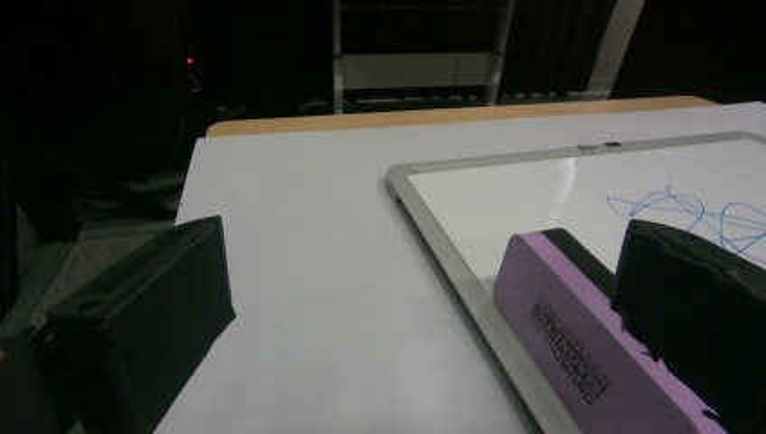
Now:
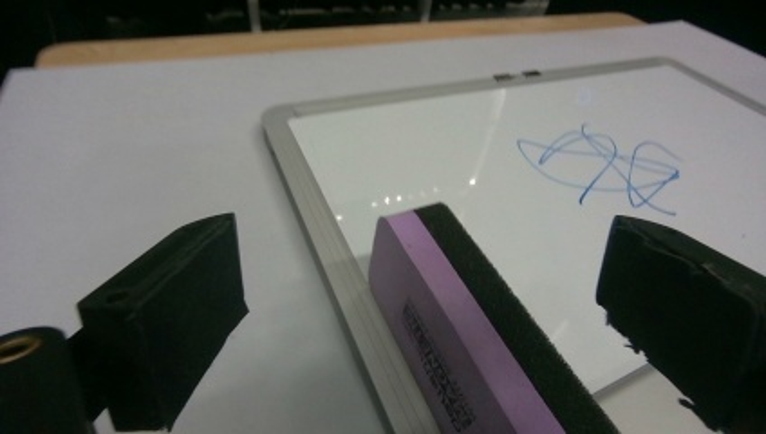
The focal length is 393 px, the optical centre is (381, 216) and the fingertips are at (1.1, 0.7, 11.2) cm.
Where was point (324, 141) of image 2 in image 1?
[439, 193]
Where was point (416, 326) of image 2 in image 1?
[547, 319]
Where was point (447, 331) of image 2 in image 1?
[581, 313]
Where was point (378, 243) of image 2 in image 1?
[509, 256]
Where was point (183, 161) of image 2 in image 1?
[325, 205]
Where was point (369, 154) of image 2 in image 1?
[478, 203]
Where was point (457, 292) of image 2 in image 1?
[586, 285]
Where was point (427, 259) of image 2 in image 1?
[557, 263]
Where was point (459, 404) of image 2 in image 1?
[593, 376]
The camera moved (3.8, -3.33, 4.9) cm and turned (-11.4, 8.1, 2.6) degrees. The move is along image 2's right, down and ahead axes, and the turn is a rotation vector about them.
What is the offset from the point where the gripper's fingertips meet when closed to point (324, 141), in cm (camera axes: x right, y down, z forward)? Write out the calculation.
Same point in image 1: (439, 193)
Lens distortion: small
Corrected for the turn = (439, 193) rotated by (11.4, -8.1, -2.6) degrees = (381, 112)
Disparity in x = 381 - 324 = 57 px
Pixels from centre = 381 - 381 = 0 px
Depth = (focal length * move right - pixels from centre * move ahead) / disparity = (393 * 3.8 - 0 * 4.9) / 57 = (1493.4 - 0) / 57 = 1493.4 / 57 = 26.2 cm
Right of the camera = (x - centre x) * depth / focal length = (324 - 381) * 26.2 / 393 = -3.8 cm
Down from the camera = (y - centre y) * depth / focal length = (141 - 216) * 26.2 / 393 = -5.0 cm
From the fingertips = (right, down, depth) - fingertips = (-3.8, -5.0, 26.2) - (1.1, 0.7, 11.2) = (-4.9, -5.7, 15.0) cm
If I closed now, would that point be between the fingertips? no
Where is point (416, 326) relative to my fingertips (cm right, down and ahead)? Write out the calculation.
Same point in image 1: (547, 319)
Lens distortion: small
Corrected for the turn = (547, 319) rotated by (11.4, -8.1, -2.6) degrees = (483, 230)
Disparity in y = 230 - 326 = -96 px
Pixels from centre = 230 - 216 = 14 px
Depth = (focal length * move down - pixels from centre * move ahead) / disparity = (393 * (-3.33) - 14 * 4.9) / (-96) = (-1308.69 - 68.6) / (-96) = -1377.29 / (-96) = 14.3 cm
Right of the camera = (x - centre x) * depth / focal length = (416 - 381) * 14.3 / 393 = 1.3 cm
Down from the camera = (y - centre y) * depth / focal length = (326 - 216) * 14.3 / 393 = 4.0 cm
From the fingertips = (right, down, depth) - fingertips = (1.3, 4.0, 14.3) - (1.1, 0.7, 11.2) = (0.2, 3.3, 3.1) cm
If I closed now, would that point be between the fingertips? no
